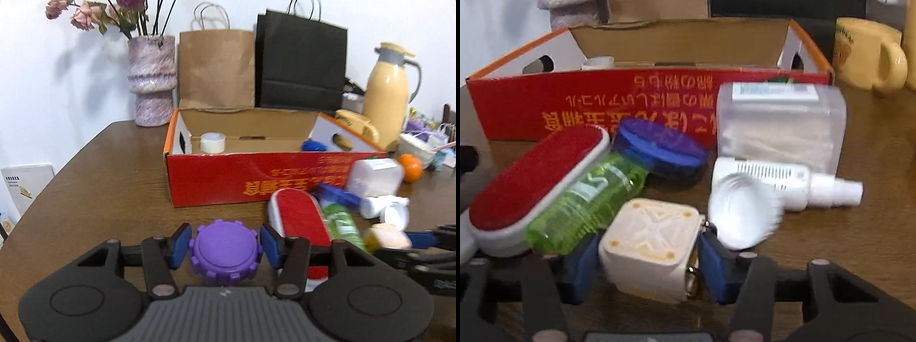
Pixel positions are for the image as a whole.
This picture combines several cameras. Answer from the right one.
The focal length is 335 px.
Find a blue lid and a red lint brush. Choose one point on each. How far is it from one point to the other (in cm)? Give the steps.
Blue lid: pixel (658, 147), depth ≈ 20.2 cm
Red lint brush: pixel (541, 178), depth ≈ 20.8 cm
Gap across the image ≈ 7.7 cm
Depth gap = 20.8 - 20.2 = 0.6 cm
Distance = sqrt(gap across the image^2 + depth gap^2) = sqrt(7.7^2 + 0.6^2) = 7.7 cm
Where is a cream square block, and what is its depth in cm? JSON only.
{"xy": [651, 242], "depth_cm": 13.4}
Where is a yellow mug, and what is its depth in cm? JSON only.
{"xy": [868, 58], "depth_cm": 33.2}
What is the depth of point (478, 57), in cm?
84.1
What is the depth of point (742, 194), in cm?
17.6
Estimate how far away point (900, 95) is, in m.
0.334
